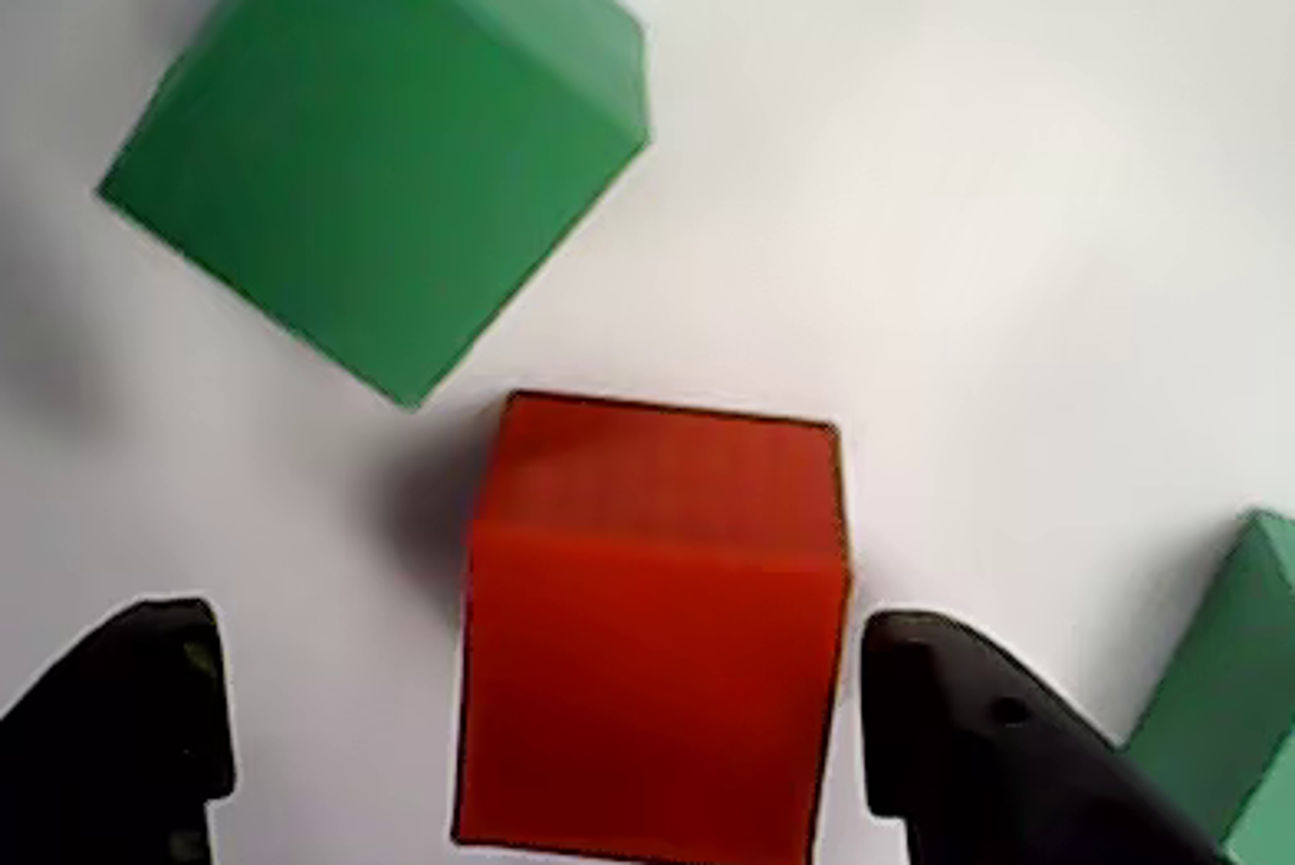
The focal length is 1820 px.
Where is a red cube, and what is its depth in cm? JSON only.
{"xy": [655, 606], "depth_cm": 9.0}
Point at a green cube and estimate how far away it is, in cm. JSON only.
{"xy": [402, 110], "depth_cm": 8.2}
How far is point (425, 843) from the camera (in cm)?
12.0
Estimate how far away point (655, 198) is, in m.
0.103
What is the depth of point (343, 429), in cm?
10.9
